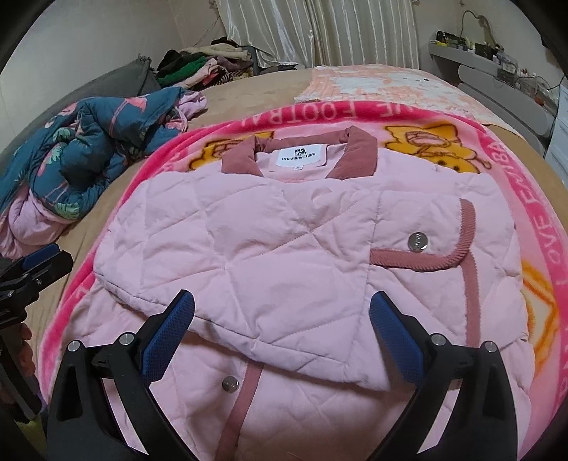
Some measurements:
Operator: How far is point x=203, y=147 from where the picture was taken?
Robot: The depth is 463mm.
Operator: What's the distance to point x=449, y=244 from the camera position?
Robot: That's 109mm.
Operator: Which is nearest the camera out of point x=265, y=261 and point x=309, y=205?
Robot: That's point x=265, y=261.
